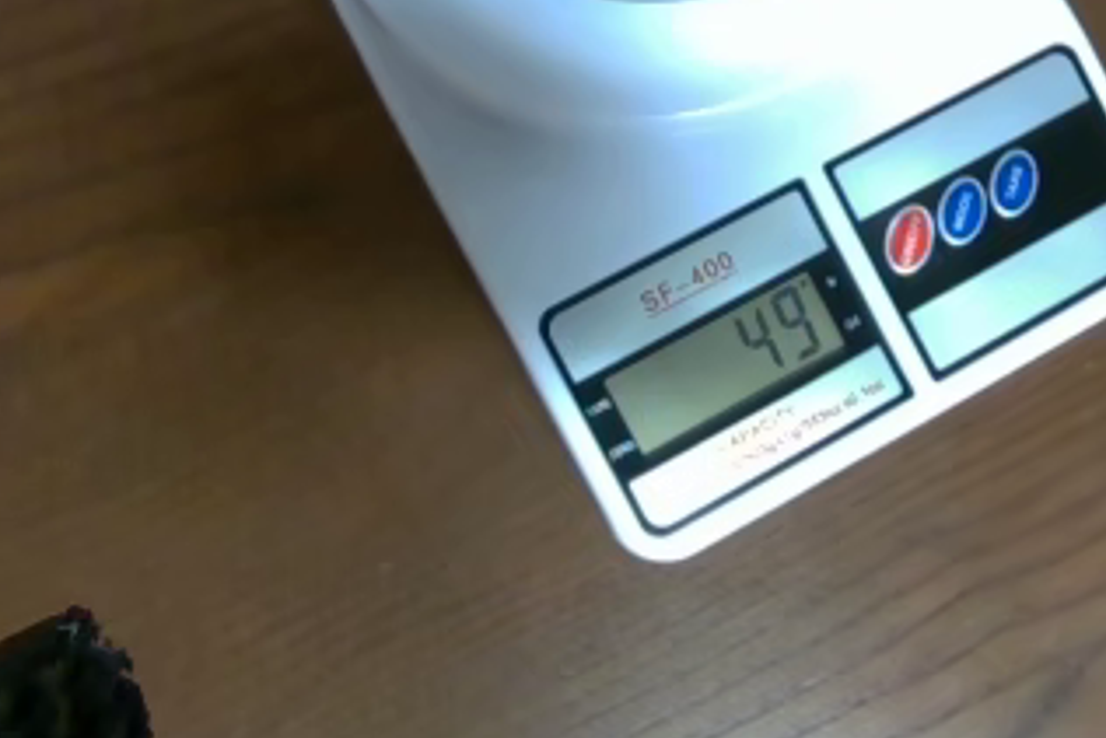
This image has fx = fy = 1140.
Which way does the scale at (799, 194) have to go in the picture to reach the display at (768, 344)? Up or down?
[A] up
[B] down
B
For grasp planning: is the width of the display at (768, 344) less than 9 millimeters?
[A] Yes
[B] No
B
